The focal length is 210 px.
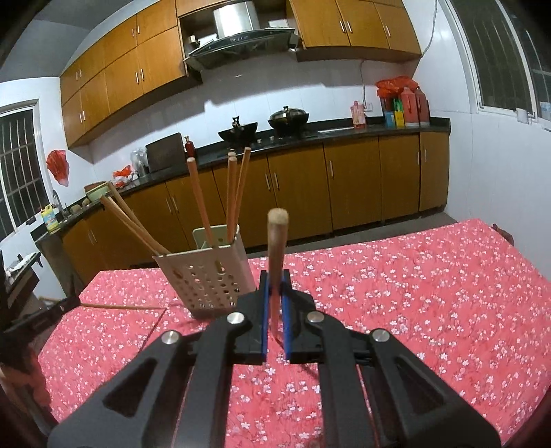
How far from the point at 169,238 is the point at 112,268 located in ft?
2.152

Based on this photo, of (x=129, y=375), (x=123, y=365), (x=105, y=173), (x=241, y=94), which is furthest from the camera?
(x=105, y=173)

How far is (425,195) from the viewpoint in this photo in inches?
56.52

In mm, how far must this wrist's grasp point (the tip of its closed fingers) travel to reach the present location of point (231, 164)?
112

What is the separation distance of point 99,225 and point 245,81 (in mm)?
1805

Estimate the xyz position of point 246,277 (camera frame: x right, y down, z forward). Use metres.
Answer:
(-0.041, 0.076, 0.299)

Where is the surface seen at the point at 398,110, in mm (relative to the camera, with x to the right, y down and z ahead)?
(1133, -1045, 1484)

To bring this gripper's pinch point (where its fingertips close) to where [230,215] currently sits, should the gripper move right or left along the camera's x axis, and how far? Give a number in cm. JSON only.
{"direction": "left", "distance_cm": 5.0}

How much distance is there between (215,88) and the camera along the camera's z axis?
1.574 meters

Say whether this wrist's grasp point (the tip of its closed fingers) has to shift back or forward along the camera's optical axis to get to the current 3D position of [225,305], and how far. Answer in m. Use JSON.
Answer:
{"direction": "forward", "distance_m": 0.188}

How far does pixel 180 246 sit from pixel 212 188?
0.582m

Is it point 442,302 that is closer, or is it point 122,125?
point 442,302

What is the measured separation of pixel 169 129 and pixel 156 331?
195.5 cm

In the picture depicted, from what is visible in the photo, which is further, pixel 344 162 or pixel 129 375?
pixel 344 162

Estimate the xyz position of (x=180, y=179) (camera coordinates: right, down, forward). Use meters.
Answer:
(-0.663, -0.317, 1.365)

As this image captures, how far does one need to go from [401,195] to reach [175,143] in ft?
6.620

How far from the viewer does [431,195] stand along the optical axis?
1435mm

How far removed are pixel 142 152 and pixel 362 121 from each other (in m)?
2.105

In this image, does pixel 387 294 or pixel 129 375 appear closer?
pixel 129 375

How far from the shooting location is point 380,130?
126.0 centimetres

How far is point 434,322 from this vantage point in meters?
0.220

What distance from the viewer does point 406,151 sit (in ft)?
4.222

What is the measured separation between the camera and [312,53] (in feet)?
4.218

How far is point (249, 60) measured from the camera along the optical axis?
146.9cm

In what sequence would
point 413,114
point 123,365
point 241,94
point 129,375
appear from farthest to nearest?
1. point 241,94
2. point 413,114
3. point 123,365
4. point 129,375

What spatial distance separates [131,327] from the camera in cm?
31.8

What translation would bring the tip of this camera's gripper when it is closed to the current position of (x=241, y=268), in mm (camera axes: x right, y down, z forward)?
(-46, 24, 156)
